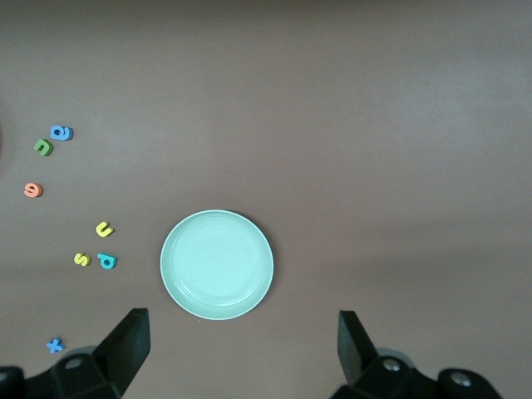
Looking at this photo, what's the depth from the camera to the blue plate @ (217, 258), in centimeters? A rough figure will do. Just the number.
58
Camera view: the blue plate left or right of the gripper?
left
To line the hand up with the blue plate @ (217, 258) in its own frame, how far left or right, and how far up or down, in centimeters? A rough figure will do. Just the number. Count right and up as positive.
-8, -9
